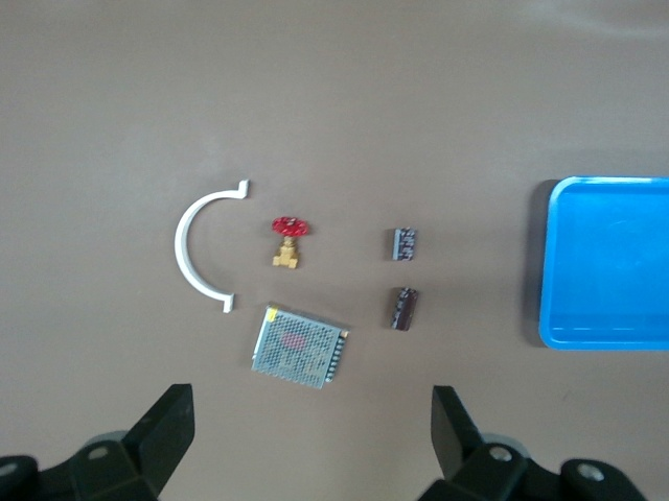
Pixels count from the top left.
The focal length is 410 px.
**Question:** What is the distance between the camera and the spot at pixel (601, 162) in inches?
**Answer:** 24.3

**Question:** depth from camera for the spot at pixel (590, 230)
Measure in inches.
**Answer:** 24.7

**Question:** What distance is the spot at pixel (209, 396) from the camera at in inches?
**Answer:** 25.6

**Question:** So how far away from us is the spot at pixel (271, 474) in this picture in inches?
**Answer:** 26.4

